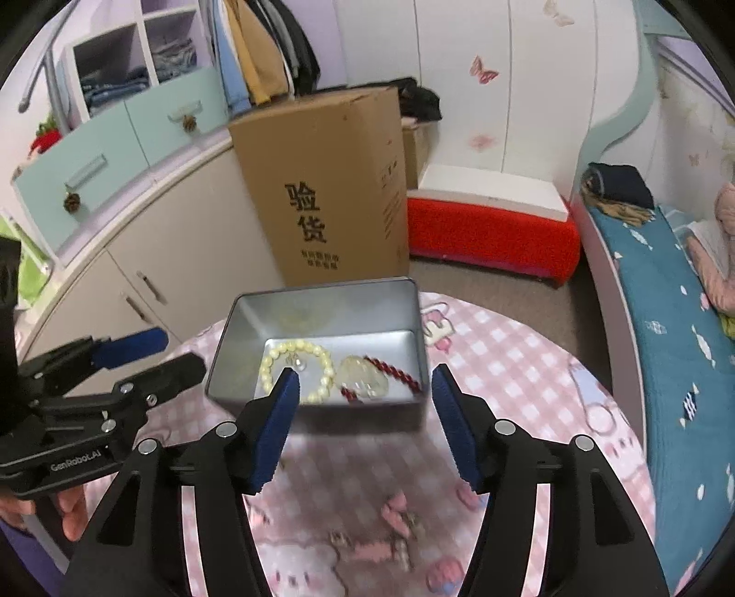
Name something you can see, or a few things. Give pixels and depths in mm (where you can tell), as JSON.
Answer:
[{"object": "pink checked cloth", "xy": [506, 358], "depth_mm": 219}, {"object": "blue sheet", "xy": [666, 321]}]

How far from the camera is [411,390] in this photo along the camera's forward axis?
21.4 cm

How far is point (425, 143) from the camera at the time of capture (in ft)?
3.572

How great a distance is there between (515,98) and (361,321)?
1281 mm

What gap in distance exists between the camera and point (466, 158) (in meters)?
1.175

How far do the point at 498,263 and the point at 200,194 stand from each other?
3.852 feet

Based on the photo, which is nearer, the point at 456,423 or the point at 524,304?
the point at 456,423

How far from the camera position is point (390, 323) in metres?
0.243

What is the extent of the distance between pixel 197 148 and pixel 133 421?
3.129 feet

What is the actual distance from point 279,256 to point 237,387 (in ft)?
3.011

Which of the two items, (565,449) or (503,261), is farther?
(503,261)

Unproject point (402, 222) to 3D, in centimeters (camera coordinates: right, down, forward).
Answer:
(15.1, -31.7, 103.4)

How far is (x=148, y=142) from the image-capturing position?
531mm

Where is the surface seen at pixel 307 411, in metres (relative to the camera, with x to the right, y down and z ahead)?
(-0.033, 0.062, 0.157)

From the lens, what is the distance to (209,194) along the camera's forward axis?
0.717 m

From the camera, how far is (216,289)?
2.754 ft

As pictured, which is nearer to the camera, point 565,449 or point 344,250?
point 565,449

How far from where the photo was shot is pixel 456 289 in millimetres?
1214
